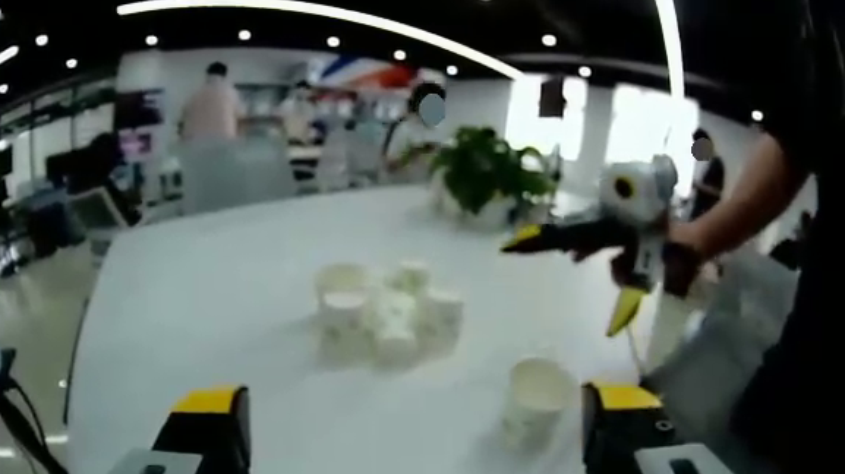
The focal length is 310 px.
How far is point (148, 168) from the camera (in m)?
2.330
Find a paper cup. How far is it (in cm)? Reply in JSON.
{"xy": [544, 389], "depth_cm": 24.9}
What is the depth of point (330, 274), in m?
0.433
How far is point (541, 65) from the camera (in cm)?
459.2
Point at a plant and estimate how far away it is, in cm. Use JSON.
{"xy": [485, 170], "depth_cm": 80.5}
